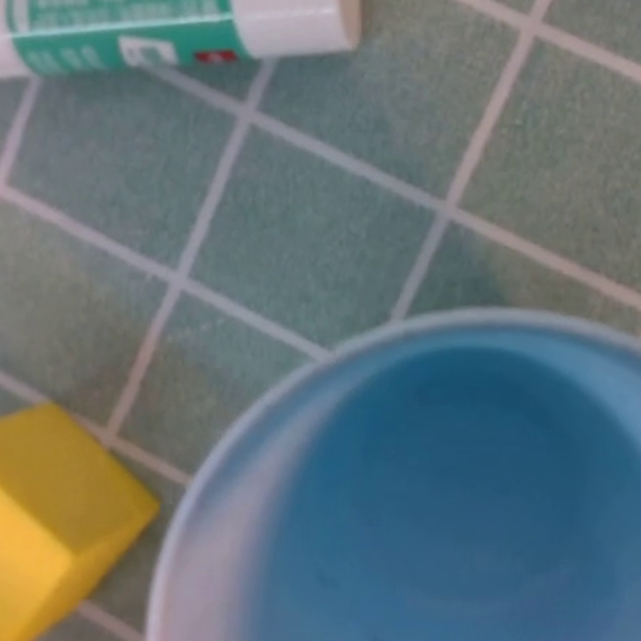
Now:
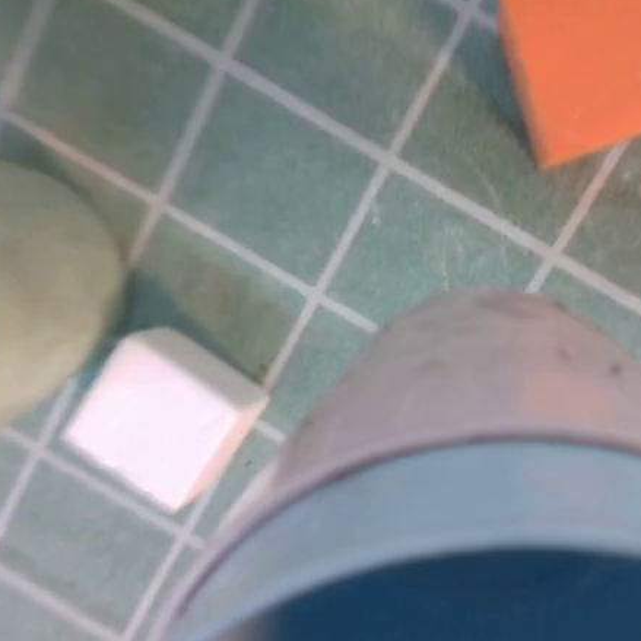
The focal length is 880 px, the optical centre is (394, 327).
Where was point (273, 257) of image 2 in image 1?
out of view
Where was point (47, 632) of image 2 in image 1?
out of view
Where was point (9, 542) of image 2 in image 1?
out of view
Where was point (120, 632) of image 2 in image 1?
out of view
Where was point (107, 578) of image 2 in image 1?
out of view
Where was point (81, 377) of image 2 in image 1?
out of view
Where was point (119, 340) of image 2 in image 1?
out of view
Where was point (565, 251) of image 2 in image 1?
out of view
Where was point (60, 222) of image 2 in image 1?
out of view
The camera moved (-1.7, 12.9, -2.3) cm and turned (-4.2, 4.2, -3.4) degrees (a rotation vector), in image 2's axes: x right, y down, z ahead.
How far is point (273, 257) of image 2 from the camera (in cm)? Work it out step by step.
Same point in image 1: out of view, so can't triangulate
Depth by eye ≈ 22.7 cm
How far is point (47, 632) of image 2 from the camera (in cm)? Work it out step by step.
Same point in image 1: out of view, so can't triangulate
Depth by eye ≈ 25.6 cm
